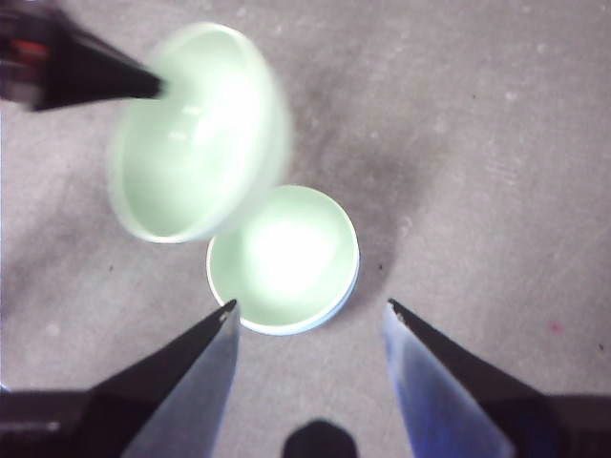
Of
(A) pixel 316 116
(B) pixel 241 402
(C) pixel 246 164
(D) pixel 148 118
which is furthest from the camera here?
(A) pixel 316 116

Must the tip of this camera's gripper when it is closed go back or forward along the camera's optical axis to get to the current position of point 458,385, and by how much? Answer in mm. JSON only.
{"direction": "back", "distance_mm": 51}

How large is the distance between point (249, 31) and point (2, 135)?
0.390 metres

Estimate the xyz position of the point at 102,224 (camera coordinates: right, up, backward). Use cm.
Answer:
(-25.1, 0.3, -51.6)

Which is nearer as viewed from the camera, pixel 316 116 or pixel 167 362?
pixel 167 362

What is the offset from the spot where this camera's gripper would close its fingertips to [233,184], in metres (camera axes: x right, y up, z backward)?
(-0.051, 0.053, -0.141)

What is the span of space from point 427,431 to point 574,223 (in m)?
0.386

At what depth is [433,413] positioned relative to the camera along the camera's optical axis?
0.095 metres

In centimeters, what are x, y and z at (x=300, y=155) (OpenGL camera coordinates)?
(-1.5, 8.6, -51.0)

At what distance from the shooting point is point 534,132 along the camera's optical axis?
46.3cm

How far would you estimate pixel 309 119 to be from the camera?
0.533m

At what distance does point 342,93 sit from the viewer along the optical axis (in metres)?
0.541

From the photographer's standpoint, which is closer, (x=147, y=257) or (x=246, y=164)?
(x=246, y=164)

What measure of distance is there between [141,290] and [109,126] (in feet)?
0.858

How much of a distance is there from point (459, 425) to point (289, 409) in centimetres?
32.9

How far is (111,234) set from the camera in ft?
1.667

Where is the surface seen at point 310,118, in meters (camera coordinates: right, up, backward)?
(-0.003, 0.135, -0.533)

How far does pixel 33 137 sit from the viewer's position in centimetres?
61.1

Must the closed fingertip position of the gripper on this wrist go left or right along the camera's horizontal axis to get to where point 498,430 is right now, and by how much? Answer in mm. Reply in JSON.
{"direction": "right", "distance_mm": 30}

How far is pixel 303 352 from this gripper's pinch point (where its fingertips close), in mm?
286

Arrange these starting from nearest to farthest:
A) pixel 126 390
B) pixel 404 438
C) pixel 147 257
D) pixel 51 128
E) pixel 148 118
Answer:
pixel 126 390 → pixel 148 118 → pixel 404 438 → pixel 147 257 → pixel 51 128

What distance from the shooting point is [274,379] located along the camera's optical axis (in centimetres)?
39.8

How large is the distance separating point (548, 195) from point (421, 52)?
0.243 m

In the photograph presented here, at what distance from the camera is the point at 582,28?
515 mm

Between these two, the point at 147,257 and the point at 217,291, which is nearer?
the point at 217,291

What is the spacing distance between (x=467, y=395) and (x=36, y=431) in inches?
2.69

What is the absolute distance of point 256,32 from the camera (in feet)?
2.047
